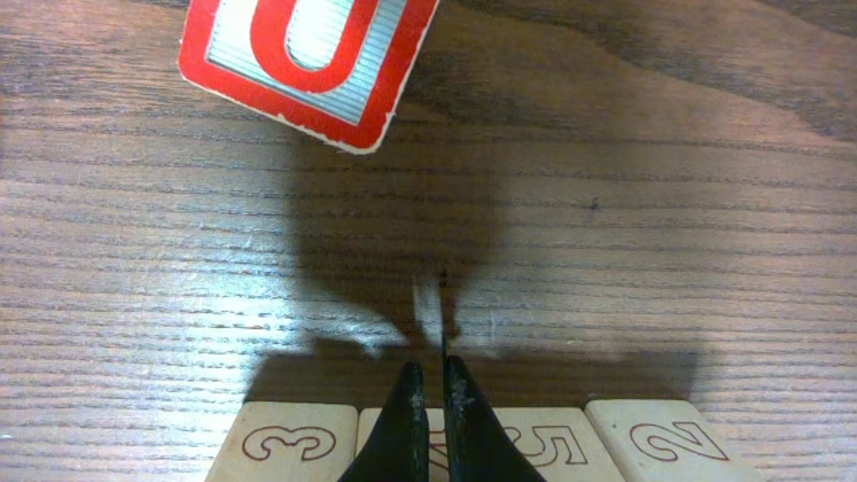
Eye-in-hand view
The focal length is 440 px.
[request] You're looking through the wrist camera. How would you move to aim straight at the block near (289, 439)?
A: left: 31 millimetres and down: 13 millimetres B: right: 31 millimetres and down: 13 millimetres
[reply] A
